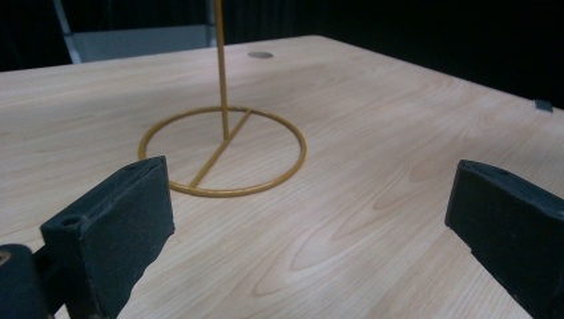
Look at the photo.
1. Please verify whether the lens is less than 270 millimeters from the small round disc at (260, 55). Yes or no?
no
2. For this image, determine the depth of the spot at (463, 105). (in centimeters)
43.1 centimeters
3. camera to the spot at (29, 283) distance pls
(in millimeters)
48 millimeters
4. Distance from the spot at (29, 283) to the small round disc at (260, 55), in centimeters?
56.4 centimeters
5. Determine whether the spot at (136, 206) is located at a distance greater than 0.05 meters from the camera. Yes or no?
yes
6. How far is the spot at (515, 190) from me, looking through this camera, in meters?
0.071 meters
